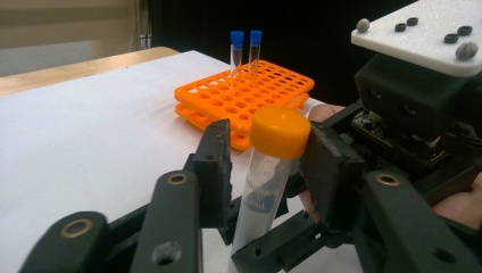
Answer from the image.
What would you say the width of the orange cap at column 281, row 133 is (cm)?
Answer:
Around 2 cm across.
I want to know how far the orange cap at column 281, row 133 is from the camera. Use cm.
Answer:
The camera is 8 cm from the orange cap at column 281, row 133.
